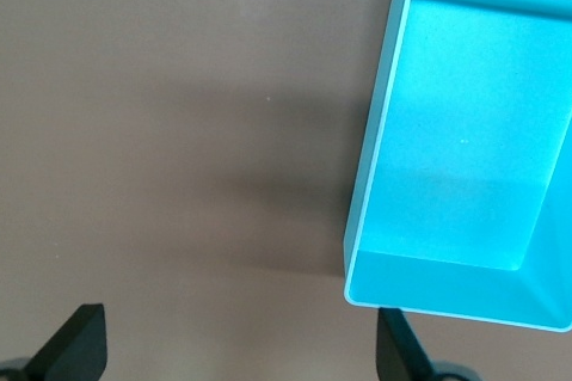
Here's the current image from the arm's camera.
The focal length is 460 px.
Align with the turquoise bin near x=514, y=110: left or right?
right

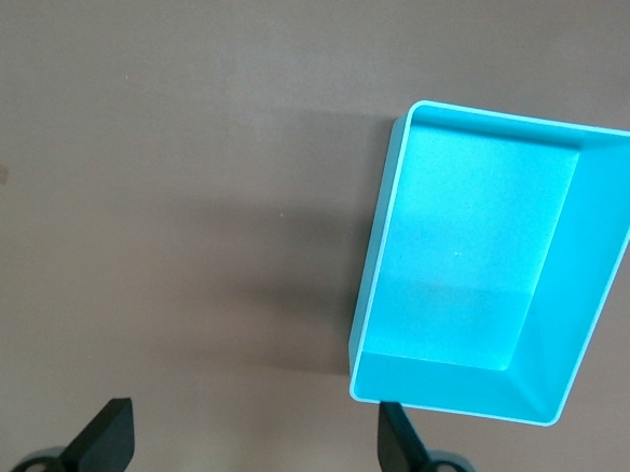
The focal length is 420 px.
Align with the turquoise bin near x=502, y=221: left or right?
right

